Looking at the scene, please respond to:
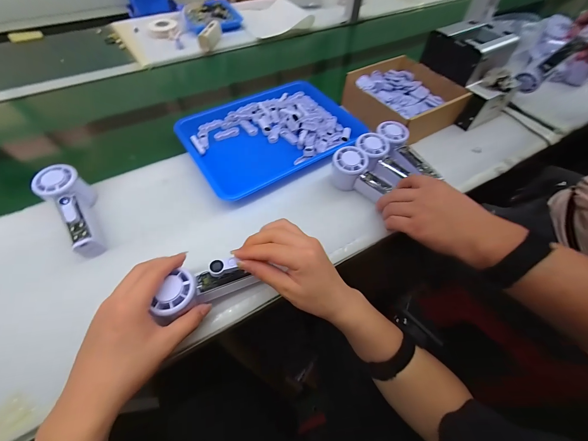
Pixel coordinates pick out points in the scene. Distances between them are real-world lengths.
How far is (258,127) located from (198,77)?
416 millimetres

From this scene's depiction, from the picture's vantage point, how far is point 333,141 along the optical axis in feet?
1.689

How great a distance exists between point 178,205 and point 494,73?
718 millimetres

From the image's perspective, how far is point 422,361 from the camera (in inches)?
12.45

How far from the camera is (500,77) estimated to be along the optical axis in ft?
1.744

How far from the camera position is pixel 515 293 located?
27.6cm

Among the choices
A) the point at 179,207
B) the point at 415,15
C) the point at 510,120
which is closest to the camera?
the point at 179,207

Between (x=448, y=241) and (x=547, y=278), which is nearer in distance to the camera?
(x=547, y=278)

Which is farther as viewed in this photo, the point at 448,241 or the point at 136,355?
the point at 448,241

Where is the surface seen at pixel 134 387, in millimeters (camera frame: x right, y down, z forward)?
(-147, 153, 229)

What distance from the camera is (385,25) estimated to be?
0.942 m

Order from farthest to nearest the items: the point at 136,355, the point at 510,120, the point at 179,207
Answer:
the point at 510,120
the point at 179,207
the point at 136,355

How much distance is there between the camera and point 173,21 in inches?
31.39

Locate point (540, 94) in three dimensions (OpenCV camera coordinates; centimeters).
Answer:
(80.2, -40.9, 81.2)

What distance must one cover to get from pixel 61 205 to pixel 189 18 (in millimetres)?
793

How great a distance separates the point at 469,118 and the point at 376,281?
0.435m

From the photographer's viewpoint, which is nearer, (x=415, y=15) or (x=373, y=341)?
(x=373, y=341)

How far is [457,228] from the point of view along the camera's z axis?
308mm

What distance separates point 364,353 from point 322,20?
3.515 feet

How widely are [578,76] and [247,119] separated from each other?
3.050 feet

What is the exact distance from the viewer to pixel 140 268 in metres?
0.282

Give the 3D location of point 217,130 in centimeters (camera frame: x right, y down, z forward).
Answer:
(-16.6, -19.4, 53.9)

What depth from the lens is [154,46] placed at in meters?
0.733
